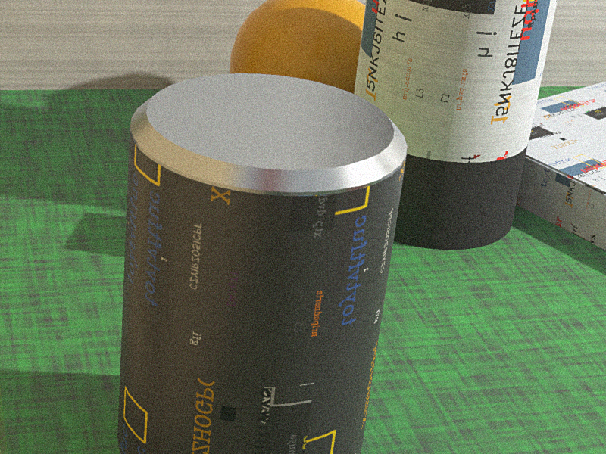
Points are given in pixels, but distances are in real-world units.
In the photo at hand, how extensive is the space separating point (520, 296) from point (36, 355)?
0.188 metres

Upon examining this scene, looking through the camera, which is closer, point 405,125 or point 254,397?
point 254,397

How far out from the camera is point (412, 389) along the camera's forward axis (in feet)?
1.358

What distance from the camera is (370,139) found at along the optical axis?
1.046ft

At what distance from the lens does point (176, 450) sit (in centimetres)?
33.5

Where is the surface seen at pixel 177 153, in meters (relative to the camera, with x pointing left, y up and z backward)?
(0.031, 0.018, -0.302)

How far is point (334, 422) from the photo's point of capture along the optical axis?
33.7 centimetres

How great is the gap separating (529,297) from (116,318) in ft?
0.528

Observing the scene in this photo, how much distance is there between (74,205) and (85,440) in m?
0.159

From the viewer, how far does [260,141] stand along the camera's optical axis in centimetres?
31.0

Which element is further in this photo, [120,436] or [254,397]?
[120,436]

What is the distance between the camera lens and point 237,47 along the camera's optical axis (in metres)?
0.564

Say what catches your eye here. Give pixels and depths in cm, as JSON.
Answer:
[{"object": "can", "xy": [254, 266], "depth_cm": 30.4}]

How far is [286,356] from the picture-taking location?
1.041 feet

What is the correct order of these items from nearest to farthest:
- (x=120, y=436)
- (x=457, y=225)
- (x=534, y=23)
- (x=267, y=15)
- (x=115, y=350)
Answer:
(x=120, y=436)
(x=115, y=350)
(x=534, y=23)
(x=457, y=225)
(x=267, y=15)

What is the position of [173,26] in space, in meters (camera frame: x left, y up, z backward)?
(0.066, 0.103, -0.626)

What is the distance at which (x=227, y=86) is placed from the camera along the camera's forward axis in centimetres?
34.3

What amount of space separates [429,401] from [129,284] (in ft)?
0.410
